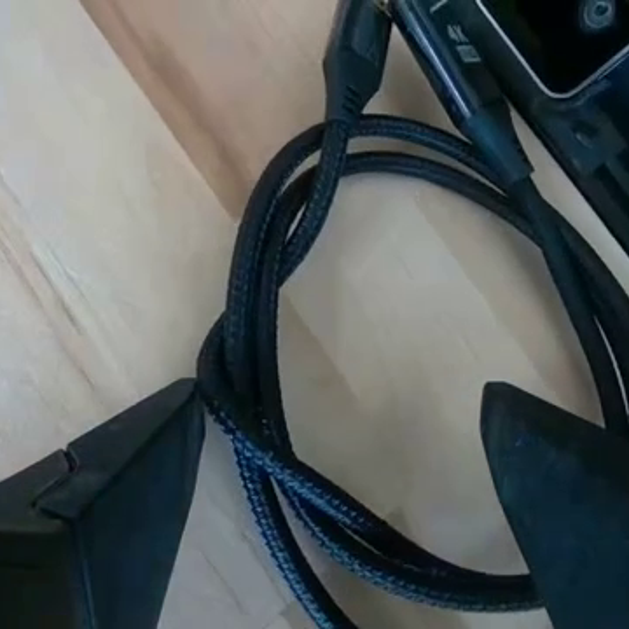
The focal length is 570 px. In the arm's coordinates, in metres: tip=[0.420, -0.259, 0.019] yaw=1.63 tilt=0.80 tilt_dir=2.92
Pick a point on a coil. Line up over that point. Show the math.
Coil: at (465, 350)
Going straight down, the gripper lands at: (334, 426)
Error right in the picture ≈ 0.032 m
Error up in the picture ≈ 0.020 m
Picture right, in the arm's axes = (cos(yaw), sin(yaw)) = (cos(1.63), sin(1.63)) = (-0.059, 0.998)
Picture up, in the arm's axes = (-sin(yaw), cos(yaw)) = (-0.998, -0.059)
Move = error right × picture right + error up × picture up = 0.032 × (-0.059, 0.998) + 0.020 × (-0.998, -0.059) = (-0.022, 0.031) m
Goal = tip + move = (0.420, -0.259) + (-0.022, 0.031) = (0.398, -0.228) m
Length of the move = √((-0.022)² + 0.031²) = 0.038 m
Lined up before the move (within 0.02 m)? 0.038 ≥ 0.02, so no
